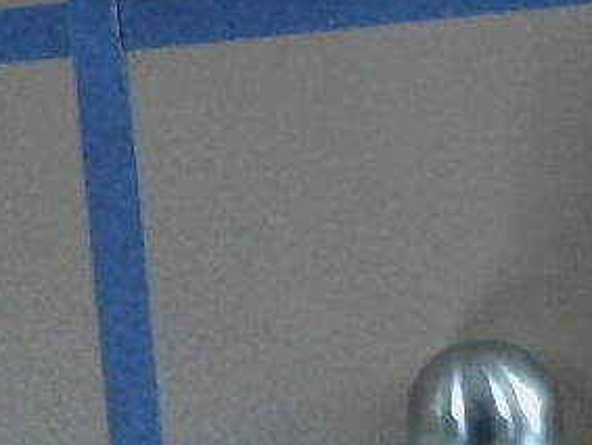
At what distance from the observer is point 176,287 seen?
7.01 inches

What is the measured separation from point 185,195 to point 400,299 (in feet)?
0.14

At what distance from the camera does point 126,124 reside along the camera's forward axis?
0.18 meters

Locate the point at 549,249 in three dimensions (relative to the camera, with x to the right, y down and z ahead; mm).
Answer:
(42, 5, 160)

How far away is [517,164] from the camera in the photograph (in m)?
0.16

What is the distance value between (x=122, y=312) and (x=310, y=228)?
0.124 feet

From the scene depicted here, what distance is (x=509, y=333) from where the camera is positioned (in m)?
0.16

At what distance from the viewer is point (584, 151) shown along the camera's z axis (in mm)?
157

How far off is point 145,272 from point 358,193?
0.04 m

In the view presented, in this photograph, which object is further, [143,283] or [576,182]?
[143,283]

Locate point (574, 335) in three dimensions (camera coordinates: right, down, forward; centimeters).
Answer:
(4.6, 1.9, 16.1)

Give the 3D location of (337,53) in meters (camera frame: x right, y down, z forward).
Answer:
(0.007, -0.029, 0.166)

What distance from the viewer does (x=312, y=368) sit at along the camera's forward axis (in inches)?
6.82

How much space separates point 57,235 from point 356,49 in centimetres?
6.4

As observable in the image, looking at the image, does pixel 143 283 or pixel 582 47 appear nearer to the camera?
pixel 582 47

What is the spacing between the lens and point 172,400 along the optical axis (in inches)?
7.12

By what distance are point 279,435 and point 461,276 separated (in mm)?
43

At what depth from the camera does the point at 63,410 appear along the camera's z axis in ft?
0.61

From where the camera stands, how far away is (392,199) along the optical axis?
16.6 cm

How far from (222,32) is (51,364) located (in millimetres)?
68
